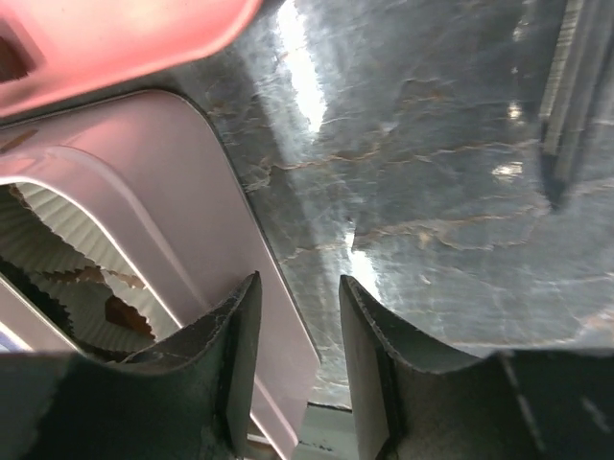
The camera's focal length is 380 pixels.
<question>Range to the square tin located at x=193, y=212? Answer in centimeters.</question>
<answer>12.2 centimetres</answer>
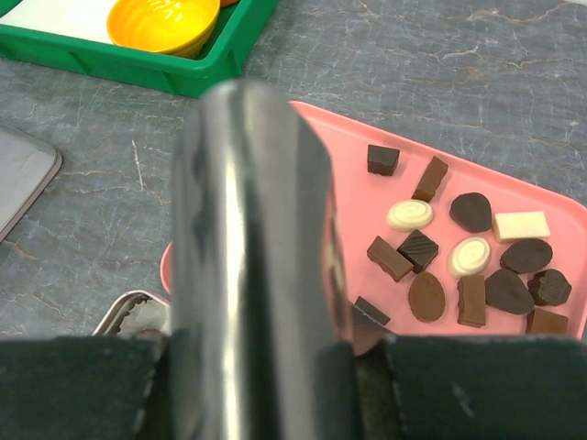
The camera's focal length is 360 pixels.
<question>Range to the flat pink tray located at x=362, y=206? Answer in centimeters.</question>
<answer>31.3 centimetres</answer>
